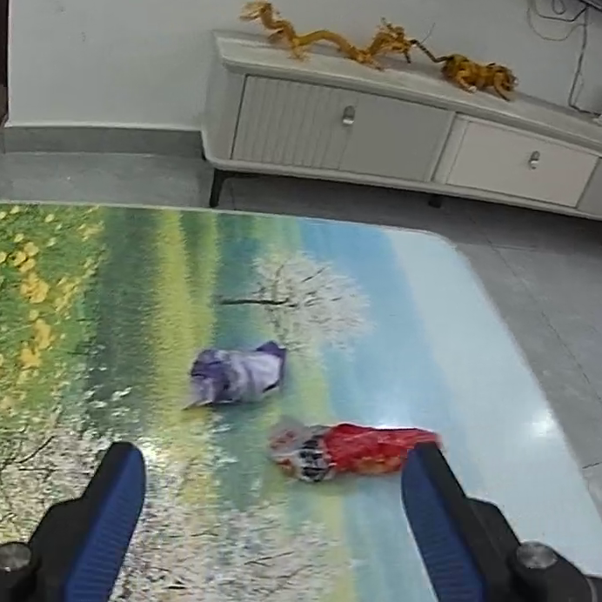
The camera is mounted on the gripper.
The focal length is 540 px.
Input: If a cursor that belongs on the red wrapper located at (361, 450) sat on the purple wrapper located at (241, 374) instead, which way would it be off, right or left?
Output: left
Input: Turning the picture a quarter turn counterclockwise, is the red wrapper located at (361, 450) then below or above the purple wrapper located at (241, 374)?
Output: above
